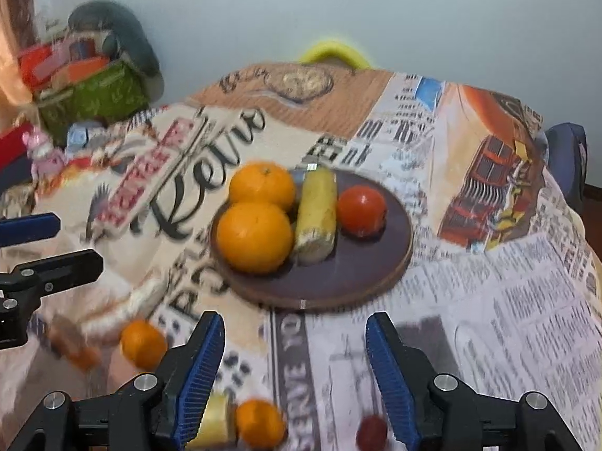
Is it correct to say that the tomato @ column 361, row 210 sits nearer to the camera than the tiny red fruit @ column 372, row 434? No
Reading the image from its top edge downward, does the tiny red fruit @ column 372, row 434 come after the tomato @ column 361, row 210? Yes
